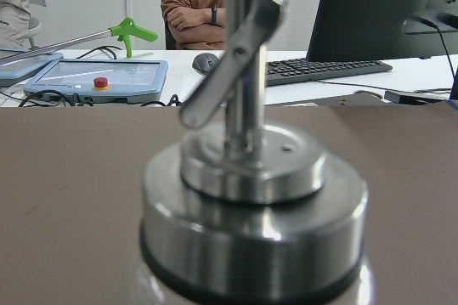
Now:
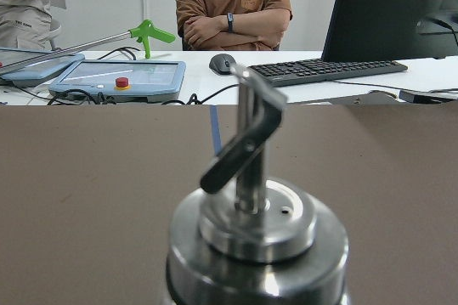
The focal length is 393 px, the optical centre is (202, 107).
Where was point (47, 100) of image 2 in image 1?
[20, 101]
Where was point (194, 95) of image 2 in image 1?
[174, 96]
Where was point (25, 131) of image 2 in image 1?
out of view
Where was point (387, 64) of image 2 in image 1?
[372, 64]
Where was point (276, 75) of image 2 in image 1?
hidden
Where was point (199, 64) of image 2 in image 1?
[181, 63]
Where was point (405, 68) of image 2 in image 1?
[390, 68]
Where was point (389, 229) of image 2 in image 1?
[379, 240]
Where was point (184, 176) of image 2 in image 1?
hidden
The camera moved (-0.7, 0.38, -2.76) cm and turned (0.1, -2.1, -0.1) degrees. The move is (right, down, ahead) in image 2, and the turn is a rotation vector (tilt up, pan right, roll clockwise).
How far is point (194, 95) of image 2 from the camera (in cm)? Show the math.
In image 1: (174, 96)
Lens distortion: small
Without the rotation = (174, 96) rotated by (-0.1, 2.1, 0.1) degrees = (188, 97)
Disparity in x = 188 - 194 = -6 px, too small to triangulate
Depth by eye: about 68.4 cm
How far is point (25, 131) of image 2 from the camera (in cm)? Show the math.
In image 1: out of view, so can't triangulate
Depth by eye: about 52.2 cm
